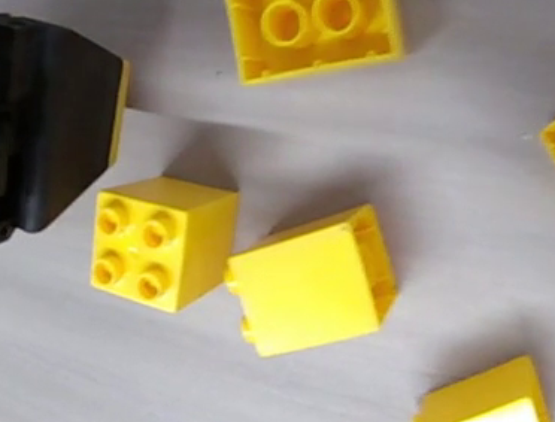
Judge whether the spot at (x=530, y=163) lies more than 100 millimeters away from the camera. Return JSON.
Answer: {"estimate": true}
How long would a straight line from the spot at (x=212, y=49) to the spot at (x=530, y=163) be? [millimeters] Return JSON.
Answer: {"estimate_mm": 111}
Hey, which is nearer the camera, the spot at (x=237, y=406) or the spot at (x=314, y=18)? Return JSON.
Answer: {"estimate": "spot at (x=314, y=18)"}
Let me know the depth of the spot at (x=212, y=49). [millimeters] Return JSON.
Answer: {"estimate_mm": 208}
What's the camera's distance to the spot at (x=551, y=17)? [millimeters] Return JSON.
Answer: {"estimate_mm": 168}
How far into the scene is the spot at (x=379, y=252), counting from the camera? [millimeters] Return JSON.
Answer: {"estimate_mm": 192}
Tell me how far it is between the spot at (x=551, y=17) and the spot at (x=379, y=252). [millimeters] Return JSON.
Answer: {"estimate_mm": 89}
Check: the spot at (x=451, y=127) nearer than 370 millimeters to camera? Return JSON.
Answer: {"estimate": true}
